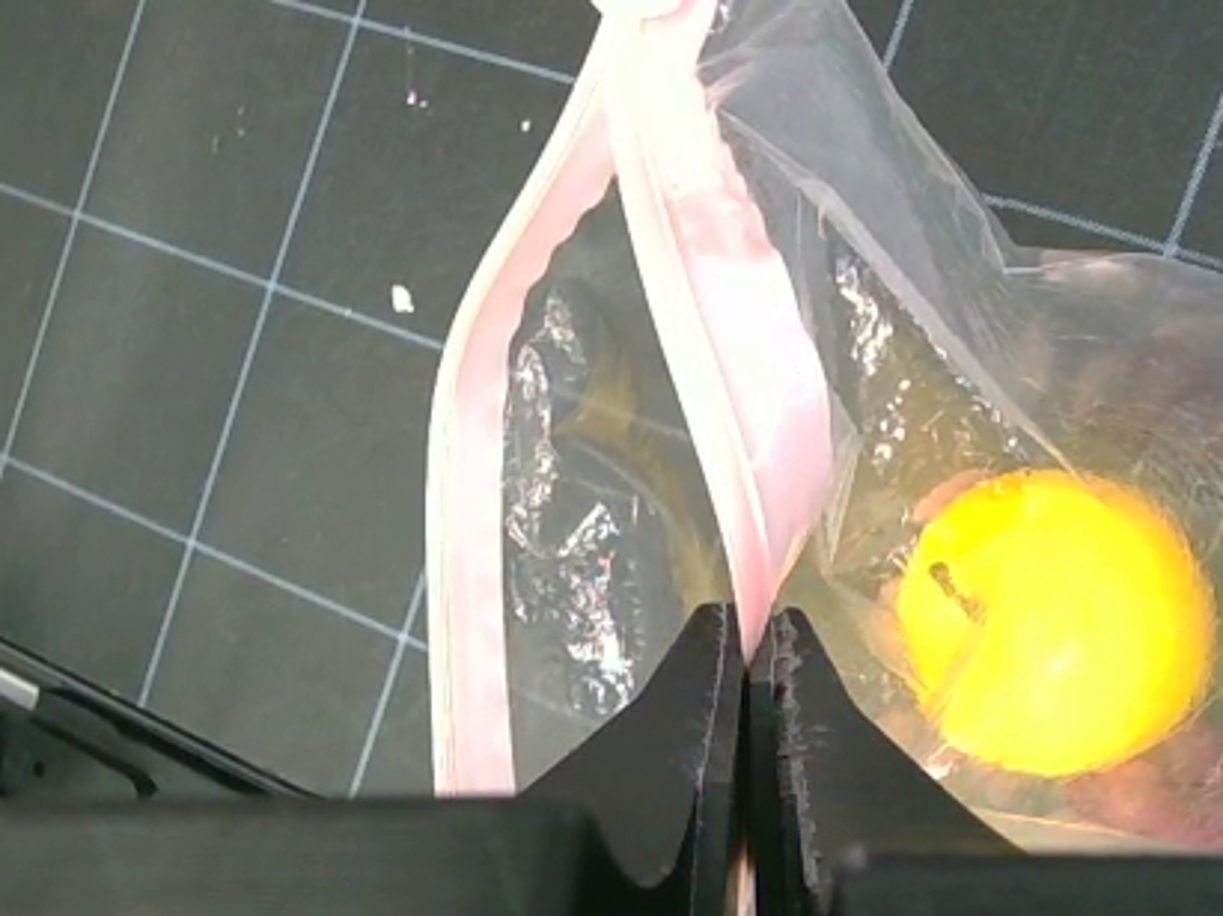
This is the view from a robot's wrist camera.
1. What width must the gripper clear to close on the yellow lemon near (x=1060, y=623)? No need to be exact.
8cm
